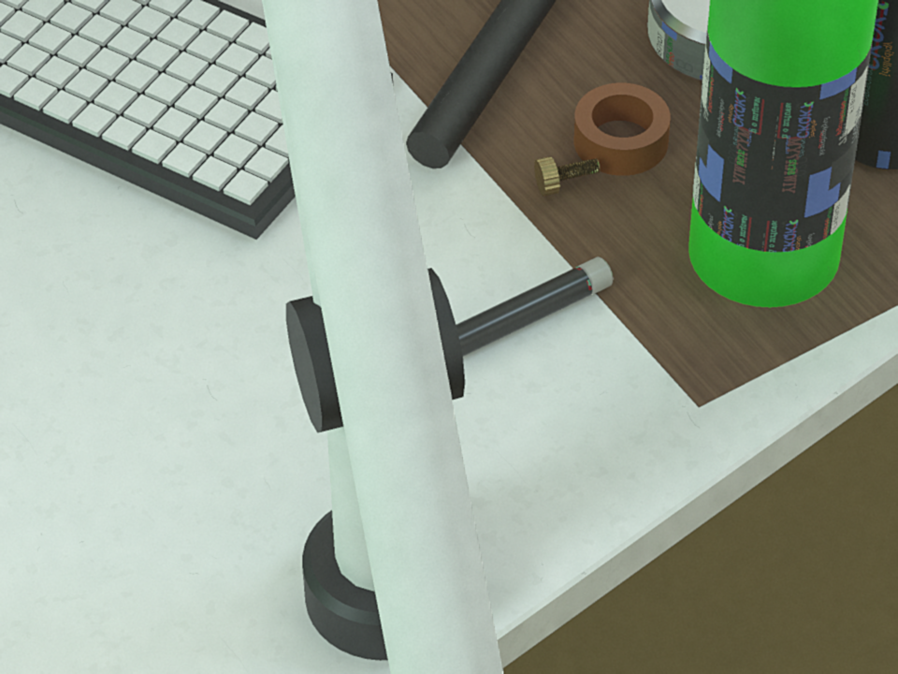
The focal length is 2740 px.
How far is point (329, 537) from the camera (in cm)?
121.9
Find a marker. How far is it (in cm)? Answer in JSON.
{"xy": [533, 304], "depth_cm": 133.6}
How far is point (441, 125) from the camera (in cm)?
140.3
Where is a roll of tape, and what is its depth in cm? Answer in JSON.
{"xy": [622, 109], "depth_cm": 143.4}
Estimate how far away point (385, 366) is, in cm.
101.6
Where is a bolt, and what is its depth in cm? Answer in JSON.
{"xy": [556, 174], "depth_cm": 139.2}
